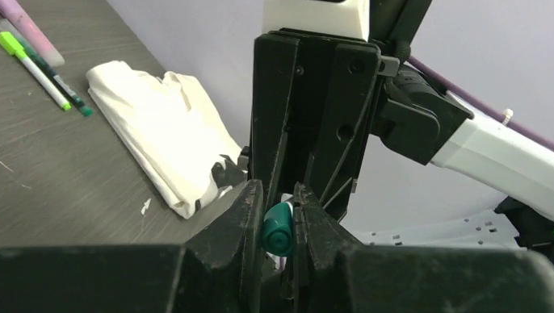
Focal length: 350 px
What's the camera depth reading for the spot at x=191, y=155?
=> 51.2 cm.
how far is it the spot at x=198, y=1 to the spot at x=388, y=64
=> 54.5 cm.
Say how far the spot at x=508, y=219 is from the spot at x=497, y=186.
=> 8.5 cm.
What distance separates the spot at x=497, y=186 from the camera?
=> 32.3 cm.
How far is the spot at x=315, y=6 away from the spot at x=191, y=155?
=> 36.7 cm.
Find the distance between the spot at x=388, y=64 and the camera.
=> 18.1 cm.
depth from camera for the spot at x=375, y=41
=> 24.3 cm.
Estimate the camera's range to the spot at x=508, y=219.
=> 38.0 cm.
